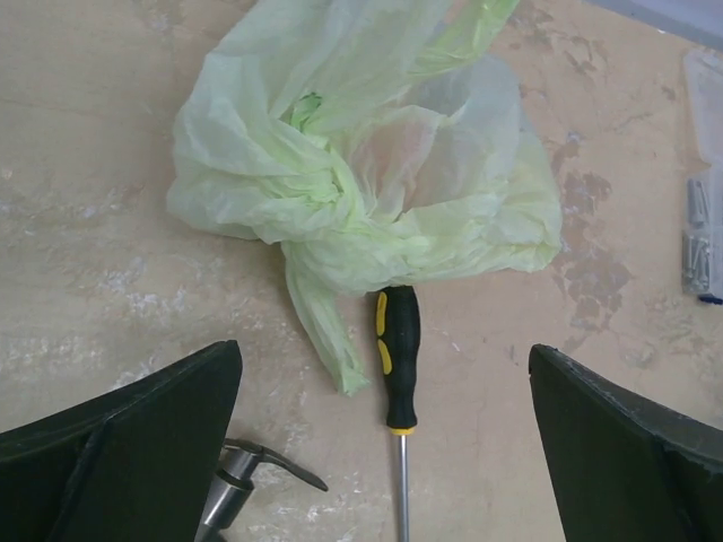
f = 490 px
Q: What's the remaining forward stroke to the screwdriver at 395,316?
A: Around 11.1 cm forward.
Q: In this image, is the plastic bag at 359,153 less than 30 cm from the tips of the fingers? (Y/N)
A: Y
